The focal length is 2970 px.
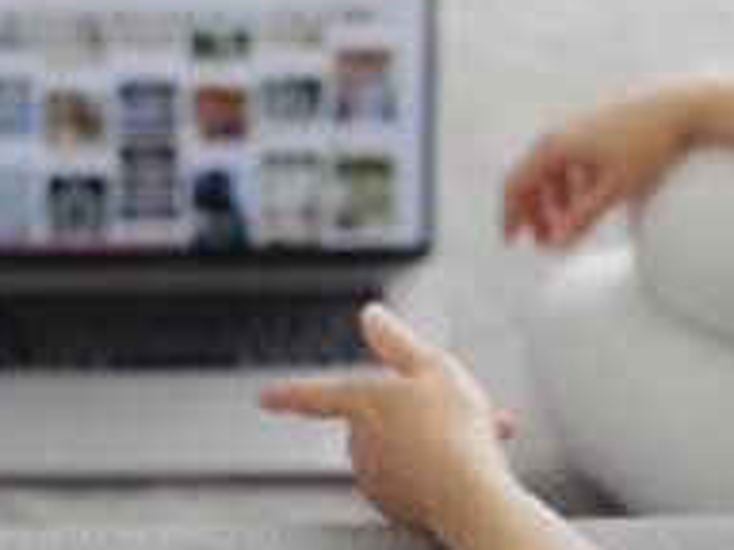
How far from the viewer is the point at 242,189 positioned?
2.58 meters

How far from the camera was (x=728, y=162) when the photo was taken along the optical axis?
6.88 ft

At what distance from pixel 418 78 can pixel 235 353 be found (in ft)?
0.95

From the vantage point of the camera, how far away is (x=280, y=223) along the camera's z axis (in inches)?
102

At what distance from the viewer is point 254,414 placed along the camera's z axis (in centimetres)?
248

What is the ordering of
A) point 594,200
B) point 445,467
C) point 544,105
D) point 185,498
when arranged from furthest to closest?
point 544,105, point 185,498, point 594,200, point 445,467

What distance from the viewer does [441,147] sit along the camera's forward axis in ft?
9.56

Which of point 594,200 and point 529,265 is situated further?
point 529,265

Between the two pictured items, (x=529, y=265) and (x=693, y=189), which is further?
(x=529, y=265)

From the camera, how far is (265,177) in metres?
2.58

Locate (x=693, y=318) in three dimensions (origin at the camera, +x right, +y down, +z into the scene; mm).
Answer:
(236, 31, 2177)

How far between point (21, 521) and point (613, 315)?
0.51 m

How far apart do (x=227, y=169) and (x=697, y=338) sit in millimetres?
559

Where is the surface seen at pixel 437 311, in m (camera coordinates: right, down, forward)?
(0.06, 0.03, 2.59)

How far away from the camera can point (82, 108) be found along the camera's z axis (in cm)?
255

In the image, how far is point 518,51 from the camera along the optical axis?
3.01 m

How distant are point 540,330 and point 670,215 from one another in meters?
0.25

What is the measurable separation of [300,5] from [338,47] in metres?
0.05

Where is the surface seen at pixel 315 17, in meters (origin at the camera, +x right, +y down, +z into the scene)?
(-0.04, -0.22, 2.58)

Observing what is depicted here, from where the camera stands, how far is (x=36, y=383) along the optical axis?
8.25ft

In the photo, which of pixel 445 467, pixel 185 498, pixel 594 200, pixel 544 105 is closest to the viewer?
pixel 445 467

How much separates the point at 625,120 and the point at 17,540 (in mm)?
826

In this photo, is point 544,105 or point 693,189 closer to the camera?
point 693,189
